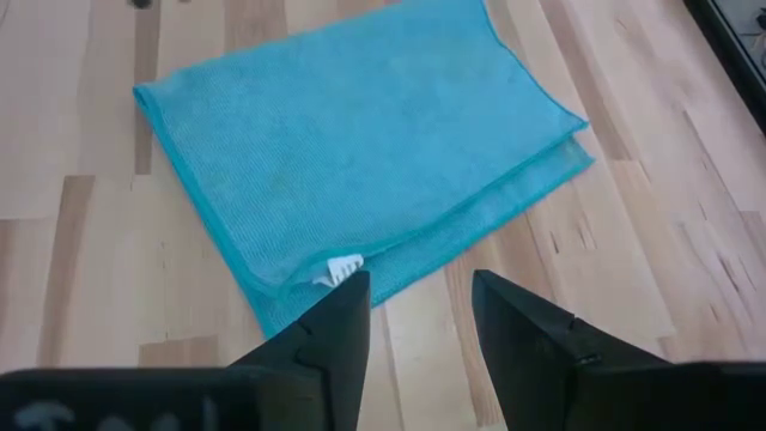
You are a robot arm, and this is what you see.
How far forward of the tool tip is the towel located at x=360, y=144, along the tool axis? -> 18.4 cm
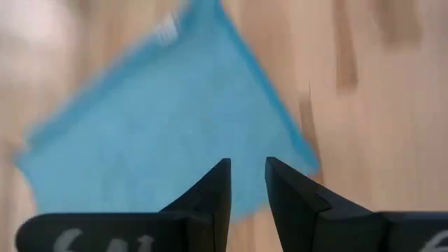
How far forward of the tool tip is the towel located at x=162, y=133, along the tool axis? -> 10.6 cm
